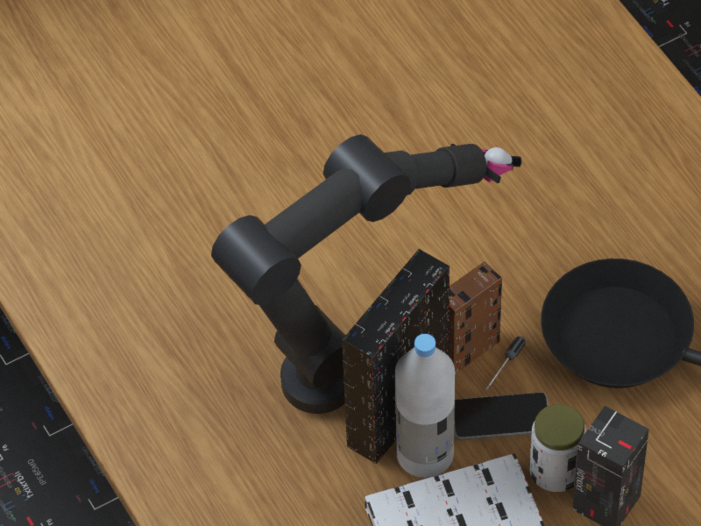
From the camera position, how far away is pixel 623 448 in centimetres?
399.0

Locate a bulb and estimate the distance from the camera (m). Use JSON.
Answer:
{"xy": [502, 157], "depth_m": 4.183}

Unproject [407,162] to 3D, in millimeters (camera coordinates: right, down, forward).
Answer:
(85, -148, 4049)

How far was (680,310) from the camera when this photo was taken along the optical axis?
4328 millimetres

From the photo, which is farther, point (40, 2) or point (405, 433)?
point (40, 2)

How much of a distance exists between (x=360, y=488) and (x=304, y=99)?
76.2cm

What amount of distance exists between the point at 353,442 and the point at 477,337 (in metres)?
0.259

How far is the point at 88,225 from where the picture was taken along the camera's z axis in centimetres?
448.3

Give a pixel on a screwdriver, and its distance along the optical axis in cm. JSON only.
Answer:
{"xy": [511, 353], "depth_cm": 430.2}

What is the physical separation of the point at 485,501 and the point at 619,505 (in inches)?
8.09

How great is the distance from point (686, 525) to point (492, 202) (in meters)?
0.667

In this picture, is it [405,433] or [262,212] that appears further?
[262,212]

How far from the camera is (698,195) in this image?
14.729 ft

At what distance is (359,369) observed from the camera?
4017 mm

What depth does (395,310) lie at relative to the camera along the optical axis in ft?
13.153

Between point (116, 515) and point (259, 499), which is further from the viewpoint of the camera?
point (116, 515)

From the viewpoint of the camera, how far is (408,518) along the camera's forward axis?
4116 millimetres

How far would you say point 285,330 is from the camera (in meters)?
4.067

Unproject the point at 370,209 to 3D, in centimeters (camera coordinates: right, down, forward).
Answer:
(2.9, -7.9, 400.4)
